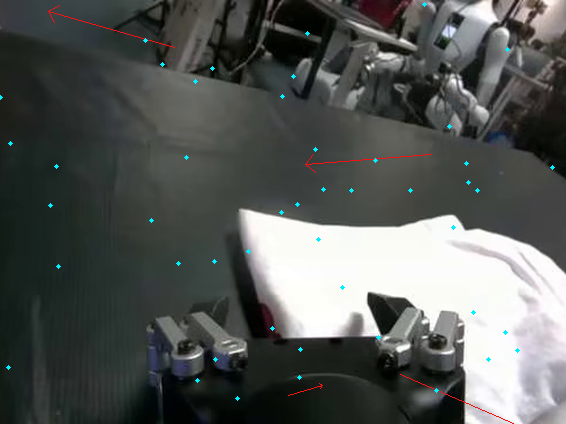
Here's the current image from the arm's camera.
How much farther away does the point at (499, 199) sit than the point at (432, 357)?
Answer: 40.4 cm
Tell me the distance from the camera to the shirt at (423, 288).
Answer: 28.9 cm
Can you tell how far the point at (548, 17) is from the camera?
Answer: 480.9 cm
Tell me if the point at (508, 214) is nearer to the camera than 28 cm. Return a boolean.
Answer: false
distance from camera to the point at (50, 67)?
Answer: 40.5 cm
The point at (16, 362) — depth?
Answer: 18.0 cm
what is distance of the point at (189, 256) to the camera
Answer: 26.9 cm
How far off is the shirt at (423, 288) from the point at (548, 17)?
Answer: 615.4 cm
